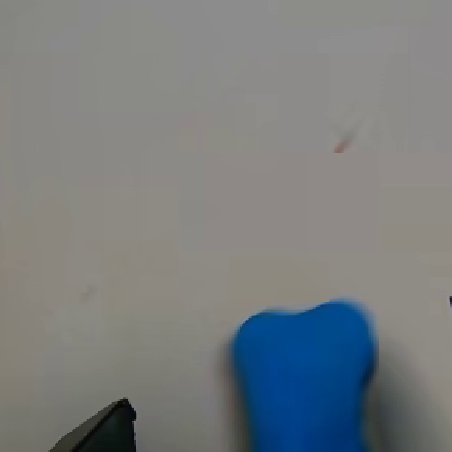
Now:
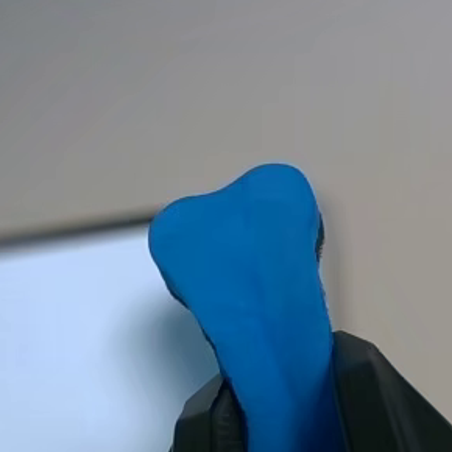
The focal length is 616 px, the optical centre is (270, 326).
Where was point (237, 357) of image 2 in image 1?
moved
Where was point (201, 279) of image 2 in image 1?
moved
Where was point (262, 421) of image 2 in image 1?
moved
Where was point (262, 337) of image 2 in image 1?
moved
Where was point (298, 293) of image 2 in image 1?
moved
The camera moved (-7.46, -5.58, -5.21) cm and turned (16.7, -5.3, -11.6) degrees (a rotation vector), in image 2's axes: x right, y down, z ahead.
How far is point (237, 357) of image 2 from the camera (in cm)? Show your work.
Match in image 1: it moved, so can't triangulate
Depth by eye ≈ 12.4 cm
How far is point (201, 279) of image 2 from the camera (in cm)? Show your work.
Match in image 1: it moved, so can't triangulate
Depth by eye ≈ 12.5 cm
